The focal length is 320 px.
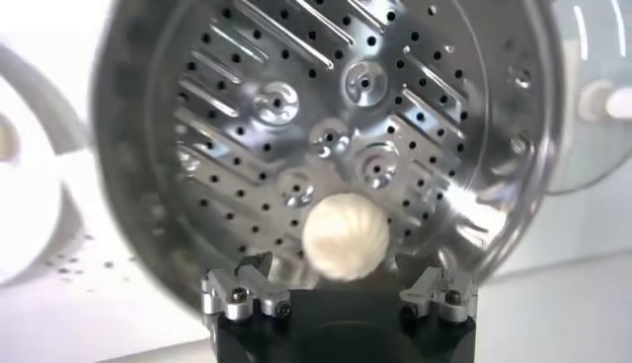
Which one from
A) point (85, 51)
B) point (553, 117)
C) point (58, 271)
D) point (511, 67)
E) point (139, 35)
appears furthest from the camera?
point (58, 271)

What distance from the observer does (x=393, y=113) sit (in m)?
0.271

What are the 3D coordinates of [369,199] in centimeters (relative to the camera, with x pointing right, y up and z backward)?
(4.5, -1.5, -29.2)

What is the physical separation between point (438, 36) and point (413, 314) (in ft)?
0.702

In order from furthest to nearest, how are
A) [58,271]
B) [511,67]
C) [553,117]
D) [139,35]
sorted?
[58,271] > [511,67] > [553,117] > [139,35]

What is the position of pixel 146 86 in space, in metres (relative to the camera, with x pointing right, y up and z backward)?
(-0.126, 0.070, -0.233)

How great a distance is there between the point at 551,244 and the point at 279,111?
52.2 cm

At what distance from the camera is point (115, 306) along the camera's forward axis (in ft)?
1.465

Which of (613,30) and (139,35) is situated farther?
(613,30)

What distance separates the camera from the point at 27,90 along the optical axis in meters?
0.348

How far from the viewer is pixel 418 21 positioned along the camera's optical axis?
250mm

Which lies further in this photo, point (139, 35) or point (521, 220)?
point (521, 220)

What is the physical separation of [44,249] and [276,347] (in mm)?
439

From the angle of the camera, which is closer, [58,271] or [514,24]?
[514,24]

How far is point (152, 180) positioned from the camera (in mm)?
249

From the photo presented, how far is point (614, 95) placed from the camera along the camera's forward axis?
1.304ft

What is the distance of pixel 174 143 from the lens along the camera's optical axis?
0.837 ft

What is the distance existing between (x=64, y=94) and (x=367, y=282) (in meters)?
0.383

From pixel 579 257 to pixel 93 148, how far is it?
0.691m

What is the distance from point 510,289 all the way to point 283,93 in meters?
0.456

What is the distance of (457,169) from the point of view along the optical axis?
0.964ft

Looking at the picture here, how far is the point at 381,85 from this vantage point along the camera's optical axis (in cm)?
26.2

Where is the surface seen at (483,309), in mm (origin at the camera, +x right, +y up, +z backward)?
(233, -180, -457)
